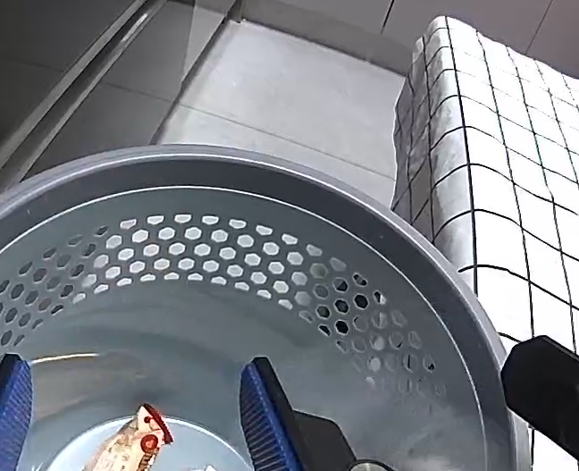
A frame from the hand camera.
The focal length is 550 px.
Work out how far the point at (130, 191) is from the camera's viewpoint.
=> 25.9 centimeters.
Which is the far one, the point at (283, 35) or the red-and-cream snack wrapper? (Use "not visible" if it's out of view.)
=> The point at (283, 35).
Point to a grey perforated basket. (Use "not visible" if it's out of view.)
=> (180, 162)
